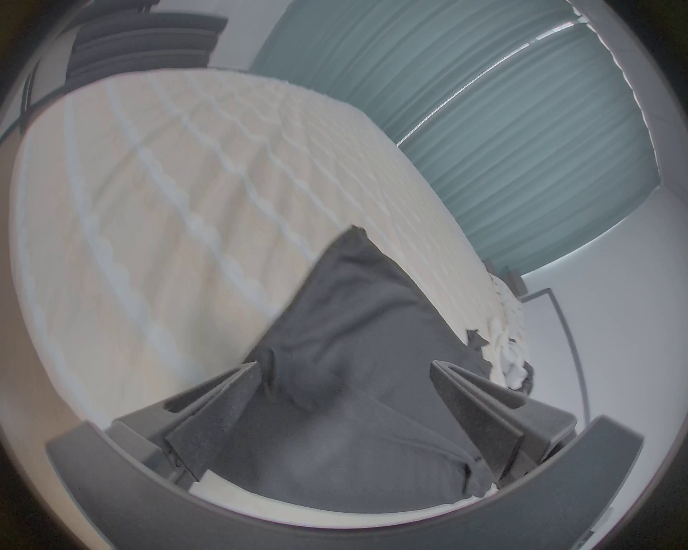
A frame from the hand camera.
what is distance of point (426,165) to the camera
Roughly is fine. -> 50 inches.
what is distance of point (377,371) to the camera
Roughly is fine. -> 7 inches.
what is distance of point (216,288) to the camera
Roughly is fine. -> 5 inches.
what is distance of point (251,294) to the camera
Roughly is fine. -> 6 inches.
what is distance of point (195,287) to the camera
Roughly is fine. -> 5 inches.
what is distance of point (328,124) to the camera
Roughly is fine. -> 17 inches.
